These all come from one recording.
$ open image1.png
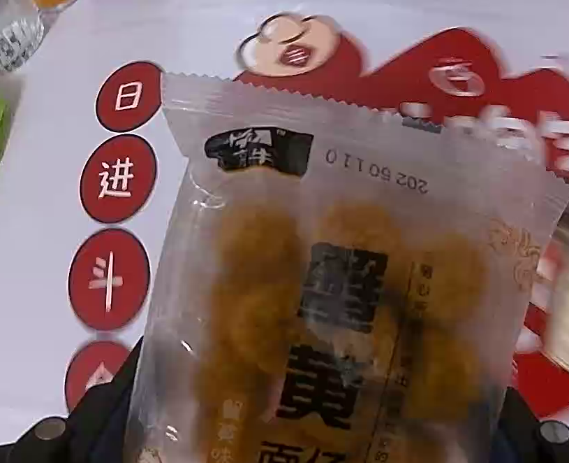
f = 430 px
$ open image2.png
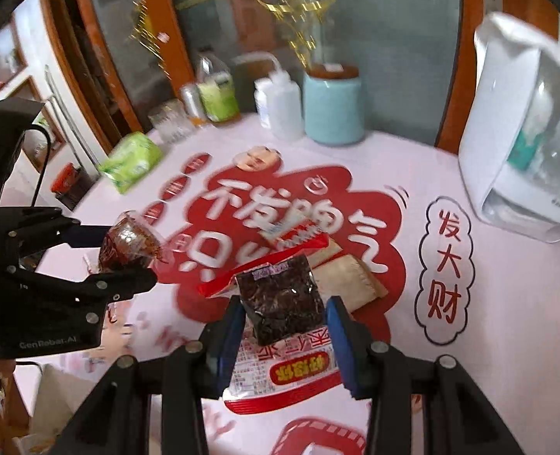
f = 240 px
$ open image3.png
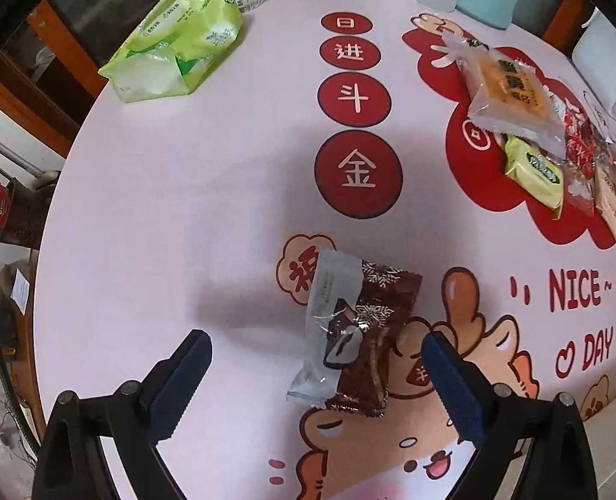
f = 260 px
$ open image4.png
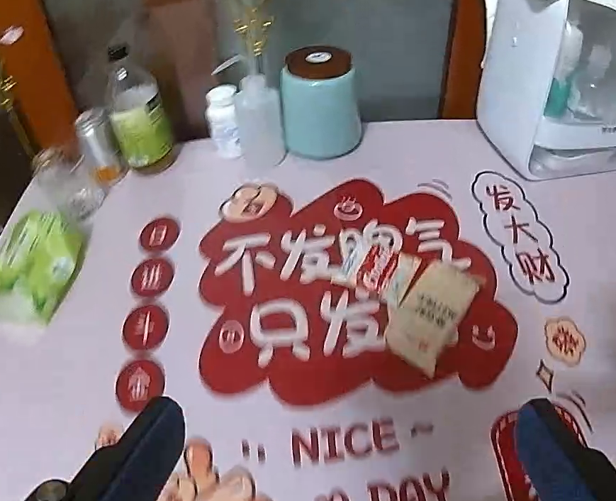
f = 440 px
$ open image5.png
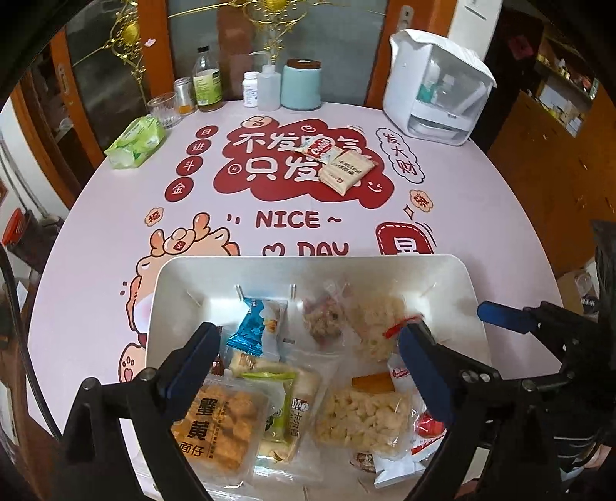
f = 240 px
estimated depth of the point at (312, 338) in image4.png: 42.2 cm.
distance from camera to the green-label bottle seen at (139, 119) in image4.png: 54.0 cm.
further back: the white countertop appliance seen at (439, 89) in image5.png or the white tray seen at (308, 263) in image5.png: The white countertop appliance.
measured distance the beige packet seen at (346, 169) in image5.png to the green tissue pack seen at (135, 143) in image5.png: 46.6 cm.
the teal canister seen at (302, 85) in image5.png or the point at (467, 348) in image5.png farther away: The teal canister seen at (302, 85) in image5.png.
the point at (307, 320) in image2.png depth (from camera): 11.2 cm.
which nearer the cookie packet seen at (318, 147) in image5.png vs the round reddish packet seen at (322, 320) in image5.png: The round reddish packet.
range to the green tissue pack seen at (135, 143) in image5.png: 37.6 cm.
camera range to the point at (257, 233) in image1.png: 8.7 cm.
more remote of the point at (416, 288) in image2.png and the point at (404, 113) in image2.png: The point at (404, 113) in image2.png.
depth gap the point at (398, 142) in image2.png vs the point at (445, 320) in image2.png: 18.9 cm.
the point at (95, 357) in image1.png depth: 22.9 cm.
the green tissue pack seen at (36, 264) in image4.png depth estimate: 46.6 cm.
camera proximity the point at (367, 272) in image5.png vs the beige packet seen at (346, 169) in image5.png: The point at (367, 272) in image5.png.
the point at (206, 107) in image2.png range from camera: 46.4 cm.
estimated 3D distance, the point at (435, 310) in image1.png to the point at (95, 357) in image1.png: 21.3 cm.
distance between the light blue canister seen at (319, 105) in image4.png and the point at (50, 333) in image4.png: 43.5 cm.
